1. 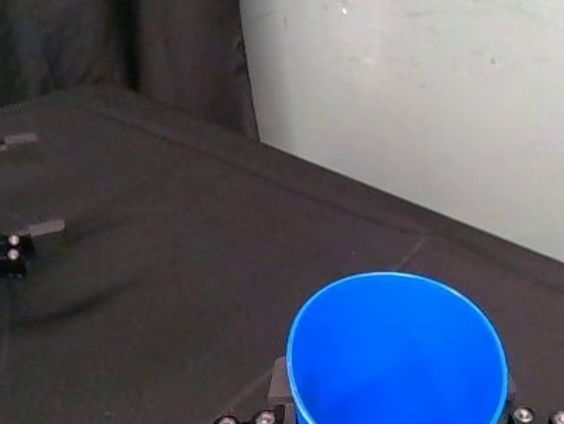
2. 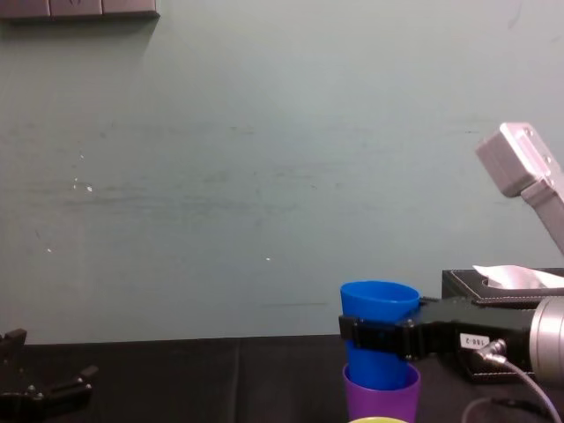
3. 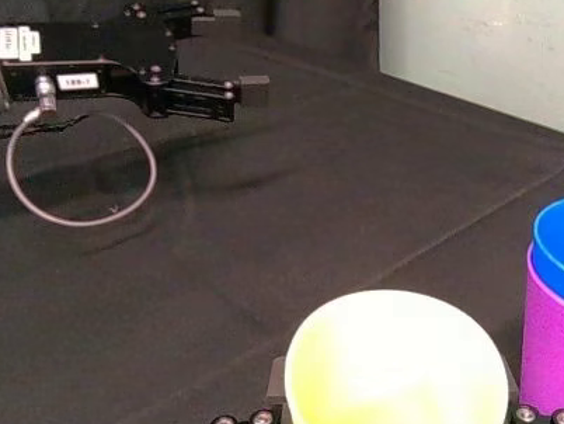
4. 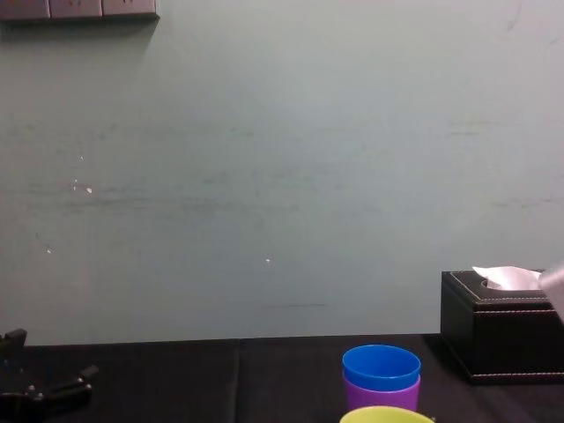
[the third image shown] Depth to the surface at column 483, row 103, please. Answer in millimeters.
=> Approx. 865 mm
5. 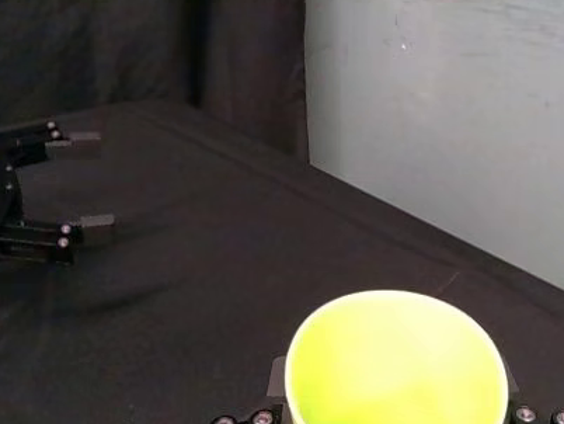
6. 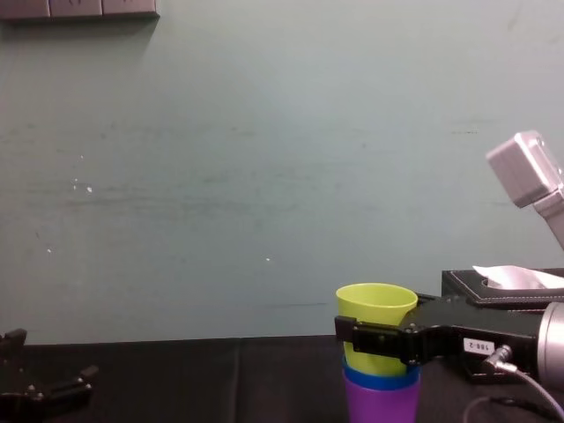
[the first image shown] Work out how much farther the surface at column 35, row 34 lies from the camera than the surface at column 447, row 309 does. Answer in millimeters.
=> Approx. 587 mm
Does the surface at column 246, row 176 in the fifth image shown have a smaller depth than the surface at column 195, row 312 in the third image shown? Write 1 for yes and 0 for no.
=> 0
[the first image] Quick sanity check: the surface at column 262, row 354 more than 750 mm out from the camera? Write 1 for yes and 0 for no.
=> 0
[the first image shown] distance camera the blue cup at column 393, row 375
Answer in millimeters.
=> Approx. 183 mm
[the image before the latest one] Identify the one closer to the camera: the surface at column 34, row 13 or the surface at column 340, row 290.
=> The surface at column 340, row 290
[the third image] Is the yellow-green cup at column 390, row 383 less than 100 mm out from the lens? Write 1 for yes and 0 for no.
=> 0
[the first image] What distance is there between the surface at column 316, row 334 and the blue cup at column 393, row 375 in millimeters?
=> Approx. 33 mm
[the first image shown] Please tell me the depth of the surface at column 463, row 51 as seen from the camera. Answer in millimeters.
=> Approx. 679 mm
